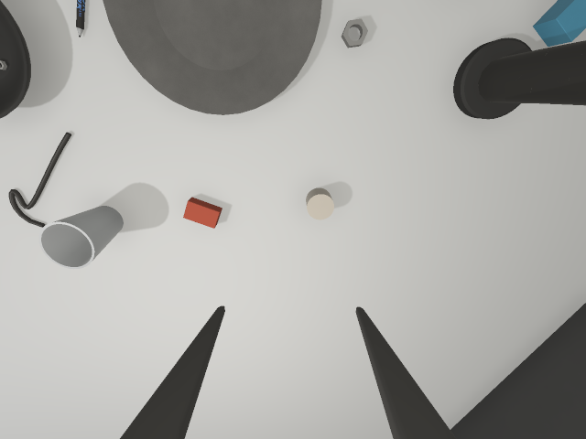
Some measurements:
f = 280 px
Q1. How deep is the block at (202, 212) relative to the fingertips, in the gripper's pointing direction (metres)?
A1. That'd be 0.272 m.

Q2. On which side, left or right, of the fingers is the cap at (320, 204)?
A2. Pretty sure it's right.

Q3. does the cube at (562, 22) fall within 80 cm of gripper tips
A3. yes

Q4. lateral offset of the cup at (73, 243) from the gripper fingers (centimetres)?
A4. It comes to 30.5 cm to the left.

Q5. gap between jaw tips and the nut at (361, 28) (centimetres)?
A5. The nut at (361, 28) is 34.0 cm away.

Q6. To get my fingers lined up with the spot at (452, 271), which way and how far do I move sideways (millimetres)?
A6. Probably 269 mm to the right.

